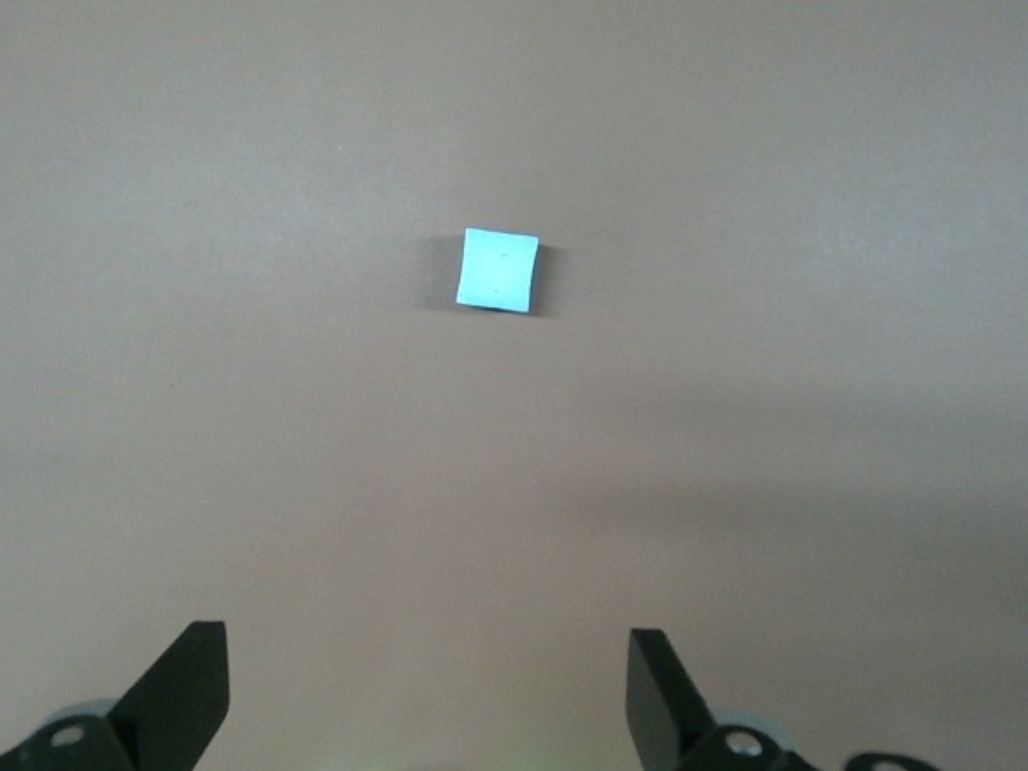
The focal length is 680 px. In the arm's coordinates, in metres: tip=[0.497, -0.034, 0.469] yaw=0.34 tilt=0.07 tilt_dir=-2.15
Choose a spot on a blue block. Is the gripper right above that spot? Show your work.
Blue block: at (498, 260)
Going straight down, the gripper lands at: (490, 409)
Error right in the image ≈ 0.011 m
Error up in the image ≈ 0.131 m
Image right, in the arm's axes = (cos(yaw), sin(yaw)) = (cos(0.34), sin(0.34)) = (0.943, 0.333)
Image up, in the arm's axes = (-sin(yaw), cos(yaw)) = (-0.333, 0.943)
Move = error right * image right + error up * image up = 0.011 * (0.943, 0.333) + 0.131 * (-0.333, 0.943) = (-0.033, 0.127) m
Target = tip + move = (0.497, -0.034) + (-0.033, 0.127) = (0.464, 0.093) m
Distance to move = sqrt((-0.033)^2 + 0.127^2) = 0.131 m
Lined up (within 0.02 m)? 0.131 >= 0.02, so no
